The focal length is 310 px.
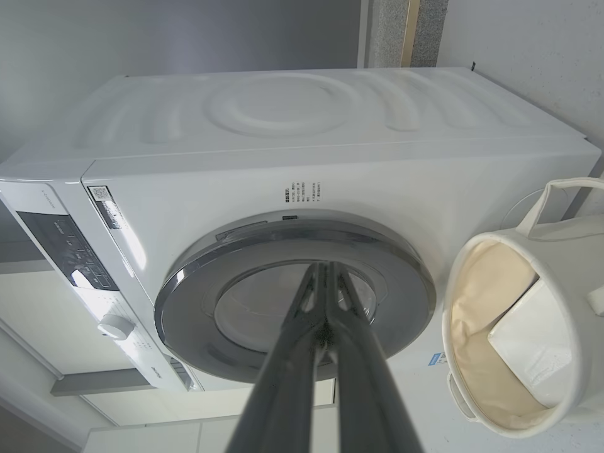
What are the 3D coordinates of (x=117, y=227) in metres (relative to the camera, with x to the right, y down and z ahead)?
(-0.247, 0.002, 0.435)

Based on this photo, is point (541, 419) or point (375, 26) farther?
point (375, 26)

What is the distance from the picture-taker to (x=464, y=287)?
53.0cm

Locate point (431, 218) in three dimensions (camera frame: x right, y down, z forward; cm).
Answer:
(19.6, -1.1, 45.8)

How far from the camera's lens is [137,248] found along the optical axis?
1.519 ft

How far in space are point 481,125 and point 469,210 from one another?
0.141 metres

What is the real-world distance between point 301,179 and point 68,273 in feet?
1.326

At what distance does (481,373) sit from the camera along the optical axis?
1.682 feet

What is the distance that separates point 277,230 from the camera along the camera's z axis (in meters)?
0.406

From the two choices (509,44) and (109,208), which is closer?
(109,208)

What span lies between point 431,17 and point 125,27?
1.001 m

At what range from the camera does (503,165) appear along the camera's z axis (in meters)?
0.405

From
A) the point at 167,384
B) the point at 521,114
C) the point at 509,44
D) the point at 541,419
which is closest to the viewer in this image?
the point at 541,419

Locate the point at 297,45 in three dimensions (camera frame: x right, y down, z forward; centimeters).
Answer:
(-1.6, -67.7, 115.9)

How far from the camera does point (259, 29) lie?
1120 mm

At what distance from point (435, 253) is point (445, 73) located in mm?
458

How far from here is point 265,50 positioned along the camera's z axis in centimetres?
116.0

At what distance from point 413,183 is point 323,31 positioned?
98.2cm

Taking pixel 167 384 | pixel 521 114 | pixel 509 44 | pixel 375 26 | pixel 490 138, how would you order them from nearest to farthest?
pixel 490 138 < pixel 521 114 < pixel 509 44 < pixel 167 384 < pixel 375 26

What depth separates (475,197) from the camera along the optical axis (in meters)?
0.438

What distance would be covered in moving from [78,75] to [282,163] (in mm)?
1183

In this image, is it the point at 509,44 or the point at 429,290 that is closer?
the point at 429,290

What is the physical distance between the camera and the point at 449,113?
0.509 m
